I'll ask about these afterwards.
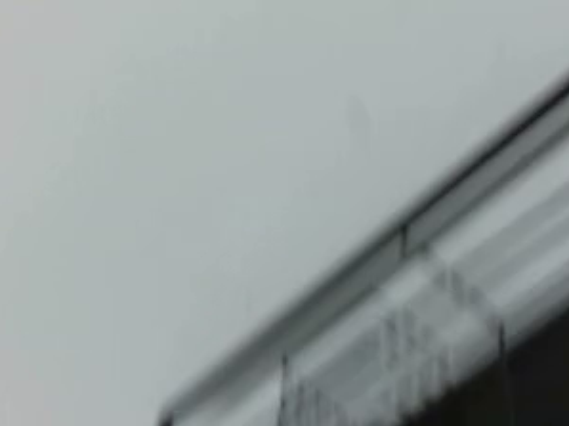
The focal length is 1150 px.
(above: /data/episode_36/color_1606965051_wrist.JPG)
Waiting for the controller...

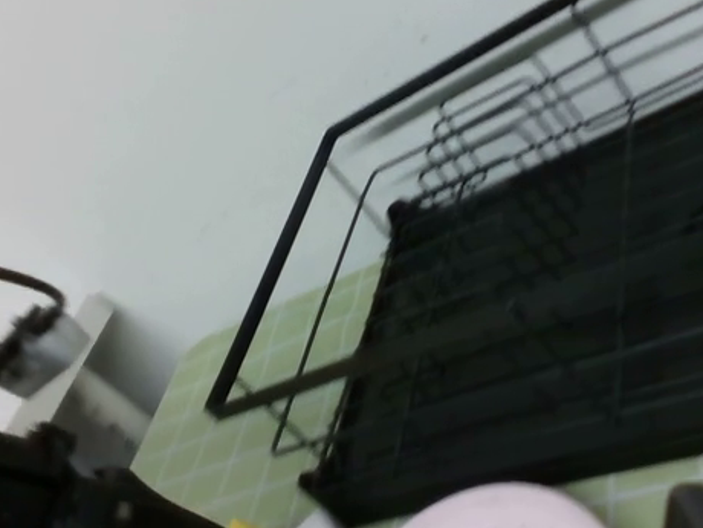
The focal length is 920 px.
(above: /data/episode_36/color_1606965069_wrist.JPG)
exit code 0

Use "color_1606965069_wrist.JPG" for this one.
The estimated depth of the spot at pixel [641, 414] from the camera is 46 centimeters.
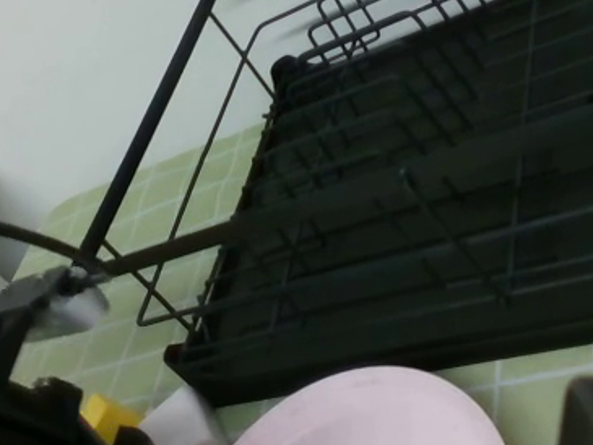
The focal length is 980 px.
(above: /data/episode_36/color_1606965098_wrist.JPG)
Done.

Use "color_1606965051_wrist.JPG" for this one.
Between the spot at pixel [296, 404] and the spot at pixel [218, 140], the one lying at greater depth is the spot at pixel [296, 404].
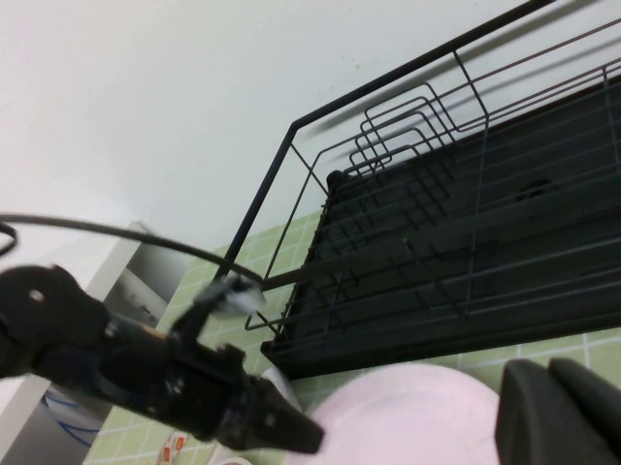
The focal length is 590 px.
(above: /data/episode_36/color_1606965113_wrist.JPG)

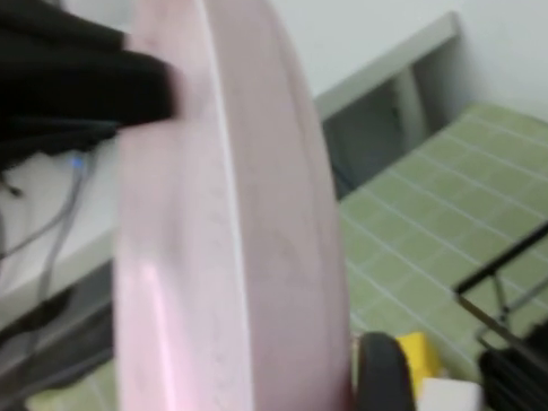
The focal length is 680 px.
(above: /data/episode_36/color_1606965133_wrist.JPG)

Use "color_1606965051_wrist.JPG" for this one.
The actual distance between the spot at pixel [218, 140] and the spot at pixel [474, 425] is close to 22 centimeters.
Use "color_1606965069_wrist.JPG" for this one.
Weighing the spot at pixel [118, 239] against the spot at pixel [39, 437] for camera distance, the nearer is the spot at pixel [39, 437].
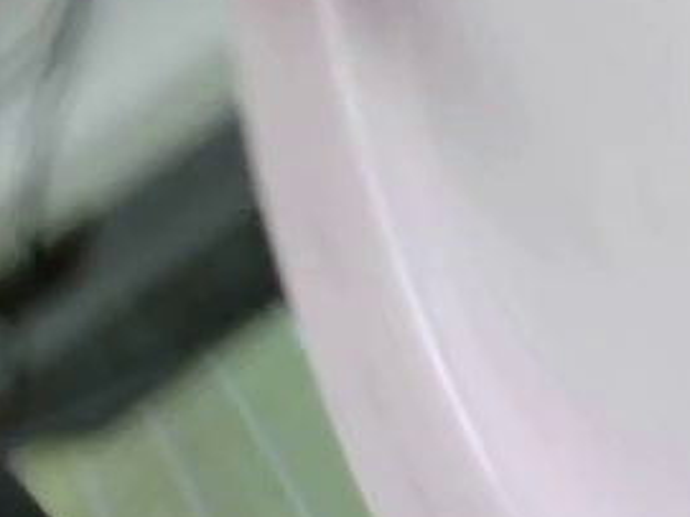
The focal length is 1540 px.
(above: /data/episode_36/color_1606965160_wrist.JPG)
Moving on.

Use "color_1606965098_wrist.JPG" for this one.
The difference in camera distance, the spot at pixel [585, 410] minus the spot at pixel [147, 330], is -58 centimeters.
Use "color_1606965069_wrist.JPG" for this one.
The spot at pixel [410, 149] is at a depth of 76 centimeters.
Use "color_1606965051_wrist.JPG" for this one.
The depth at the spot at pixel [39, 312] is 75 centimeters.
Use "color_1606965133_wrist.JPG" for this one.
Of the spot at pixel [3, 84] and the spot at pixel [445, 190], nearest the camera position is the spot at pixel [3, 84].
